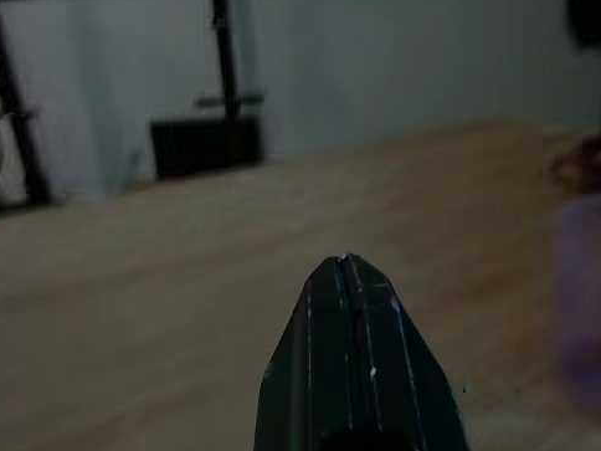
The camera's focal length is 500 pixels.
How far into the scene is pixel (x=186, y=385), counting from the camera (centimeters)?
33.2

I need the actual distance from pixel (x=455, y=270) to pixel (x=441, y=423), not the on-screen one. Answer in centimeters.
39.0

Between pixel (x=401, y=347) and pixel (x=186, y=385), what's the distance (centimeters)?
28.5

